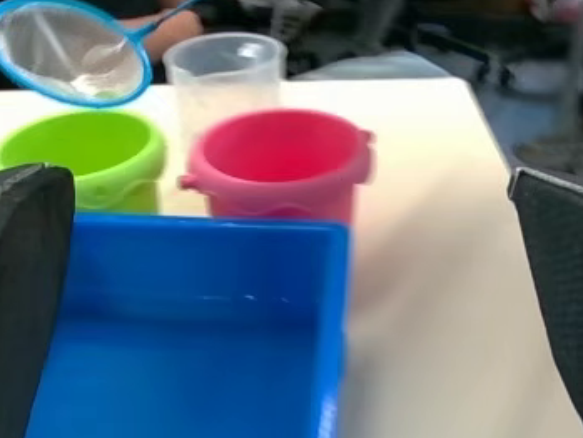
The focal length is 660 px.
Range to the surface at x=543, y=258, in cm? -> 9.1 centimeters
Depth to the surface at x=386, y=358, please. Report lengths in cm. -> 35.7 centimeters
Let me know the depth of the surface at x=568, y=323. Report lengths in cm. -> 8.4 centimeters
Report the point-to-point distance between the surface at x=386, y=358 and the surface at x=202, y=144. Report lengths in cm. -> 15.6 centimeters
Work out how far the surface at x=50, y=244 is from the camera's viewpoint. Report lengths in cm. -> 8.3 centimeters
